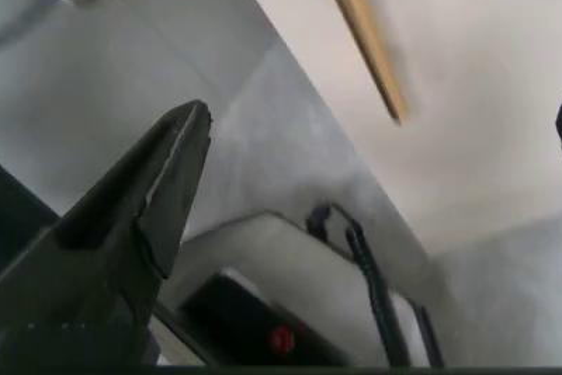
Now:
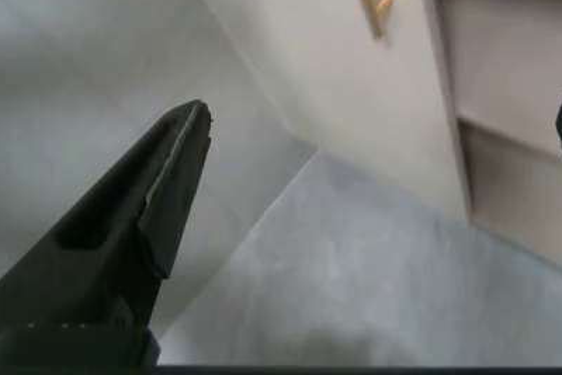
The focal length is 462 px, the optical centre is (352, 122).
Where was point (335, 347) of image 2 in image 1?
[321, 192]
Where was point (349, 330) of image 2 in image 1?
[334, 177]
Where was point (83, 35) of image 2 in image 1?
out of view
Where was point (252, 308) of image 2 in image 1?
[240, 170]
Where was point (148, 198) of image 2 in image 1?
on the gripper
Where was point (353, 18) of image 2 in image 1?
out of view
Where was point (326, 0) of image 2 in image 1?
out of view
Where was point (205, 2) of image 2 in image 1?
out of view
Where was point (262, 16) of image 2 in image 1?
out of view
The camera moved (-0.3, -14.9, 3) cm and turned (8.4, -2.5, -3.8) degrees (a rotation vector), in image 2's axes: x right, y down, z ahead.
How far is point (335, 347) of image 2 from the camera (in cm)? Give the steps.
Same point in image 1: (321, 192)
Lens distortion: small
Without the rotation = (321, 192) rotated by (-8.4, 2.5, 3.8) degrees = (334, 261)
Shift in y = 261 − 347 = -86 px
Pixels from centre = 261 − 122 = 139 px
Depth = (focal length × move down − pixels from centre × move ahead) / shift = (462 × (-14.9) − 139 × 3) / (-86) = (-6883.8 − 417) / (-86) = -7300.8 / (-86) = 84.9 cm
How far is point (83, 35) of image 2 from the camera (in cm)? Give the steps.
Same point in image 1: out of view, so can't triangulate
Estimated depth ≈ 60.1 cm
